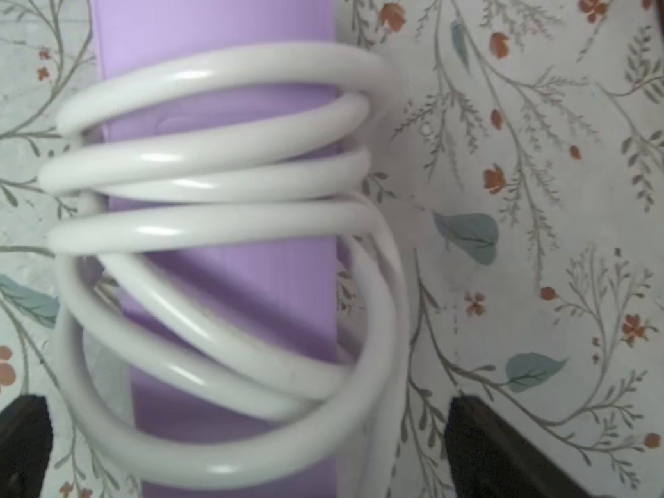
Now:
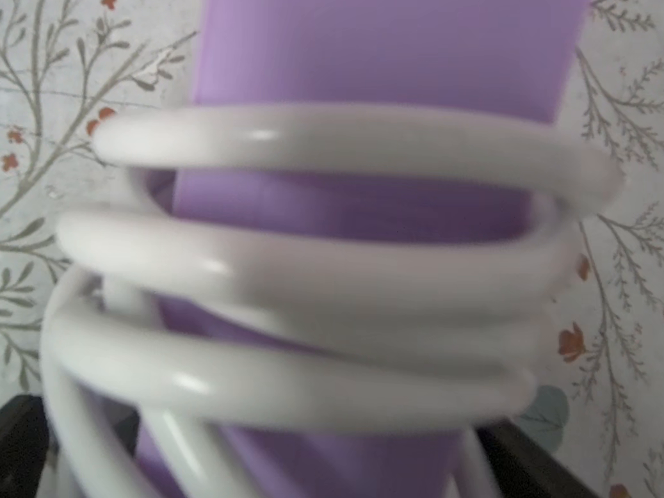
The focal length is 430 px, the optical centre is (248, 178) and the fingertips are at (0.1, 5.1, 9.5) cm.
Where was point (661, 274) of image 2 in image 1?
[564, 120]
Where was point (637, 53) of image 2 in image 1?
out of view
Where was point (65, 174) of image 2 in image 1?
[84, 79]
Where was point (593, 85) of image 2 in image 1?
out of view
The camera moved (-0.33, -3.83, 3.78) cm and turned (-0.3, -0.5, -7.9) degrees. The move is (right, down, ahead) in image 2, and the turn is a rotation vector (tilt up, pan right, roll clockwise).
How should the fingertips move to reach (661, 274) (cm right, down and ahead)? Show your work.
Match in image 1: (564, 120)
Lens distortion: small, but non-square pixels can throw off triangulation
Depth by eye ~ 15.8 cm
Right of the camera ~ 15.2 cm
Down from the camera ~ 3.3 cm
Offset = (right, down, depth) - fingertips = (15.2, 3.3, 15.8) - (0.1, 5.1, 9.5) = (15.1, -1.8, 6.3) cm
Is that point where the fingertips would close? no
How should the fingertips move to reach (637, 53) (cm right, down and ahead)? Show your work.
Match in image 1: out of view, so can't triangulate
Depth by eye ~ 16.0 cm
Right of the camera ~ 14.5 cm
Down from the camera ~ -4.4 cm
Offset = (right, down, depth) - fingertips = (14.5, -4.4, 16.0) - (0.1, 5.1, 9.5) = (14.4, -9.5, 6.5) cm
Is that point where the fingertips would close? no
